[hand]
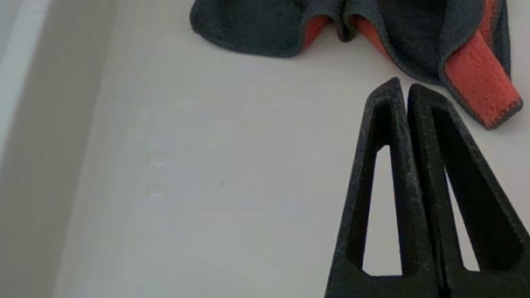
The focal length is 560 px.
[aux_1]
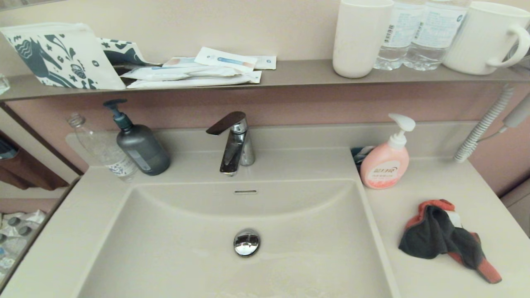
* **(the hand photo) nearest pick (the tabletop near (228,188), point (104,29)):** tabletop near (228,188)
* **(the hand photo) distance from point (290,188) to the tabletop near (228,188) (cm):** 3.1
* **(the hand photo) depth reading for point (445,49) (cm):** 27.8
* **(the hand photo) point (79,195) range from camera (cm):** 30.7
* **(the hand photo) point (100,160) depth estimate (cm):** 31.3
